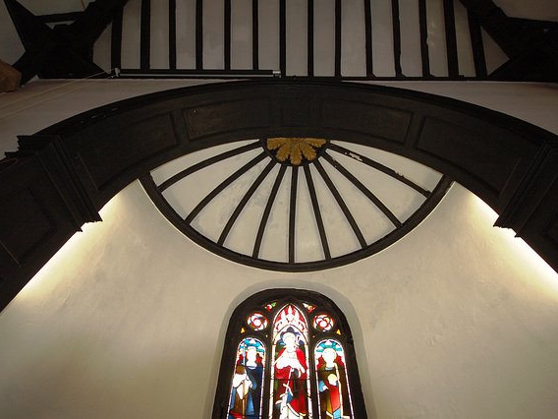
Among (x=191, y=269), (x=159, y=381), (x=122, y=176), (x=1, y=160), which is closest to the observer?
(x=1, y=160)

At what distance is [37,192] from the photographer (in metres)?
3.39

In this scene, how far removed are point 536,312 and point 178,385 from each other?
4421mm

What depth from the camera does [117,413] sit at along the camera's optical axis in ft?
16.5

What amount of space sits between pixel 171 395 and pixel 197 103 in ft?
12.0

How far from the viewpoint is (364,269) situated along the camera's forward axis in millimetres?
7341

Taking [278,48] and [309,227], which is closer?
[278,48]

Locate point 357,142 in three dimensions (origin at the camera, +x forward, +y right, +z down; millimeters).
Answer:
(4994, 894, -770)

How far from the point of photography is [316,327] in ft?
22.7

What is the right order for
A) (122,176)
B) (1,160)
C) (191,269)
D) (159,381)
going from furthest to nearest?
(191,269) → (159,381) → (122,176) → (1,160)

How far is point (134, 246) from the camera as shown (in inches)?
243

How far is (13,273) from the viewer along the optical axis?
10.2 ft

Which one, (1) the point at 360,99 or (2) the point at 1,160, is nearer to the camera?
(2) the point at 1,160

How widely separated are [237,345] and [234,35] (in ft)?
14.4

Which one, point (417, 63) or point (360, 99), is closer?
point (360, 99)

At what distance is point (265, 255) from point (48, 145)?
4.81 metres

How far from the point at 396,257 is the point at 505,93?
312cm

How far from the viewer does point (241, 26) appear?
5819mm

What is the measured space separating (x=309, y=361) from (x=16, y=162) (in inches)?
183

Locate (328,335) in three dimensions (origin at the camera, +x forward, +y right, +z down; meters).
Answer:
(6.74, 0.77, 1.95)

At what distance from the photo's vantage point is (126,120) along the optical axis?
426 centimetres

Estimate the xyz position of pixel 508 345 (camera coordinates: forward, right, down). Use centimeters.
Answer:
(487, 259, 153)

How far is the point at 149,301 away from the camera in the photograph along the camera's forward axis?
6221mm
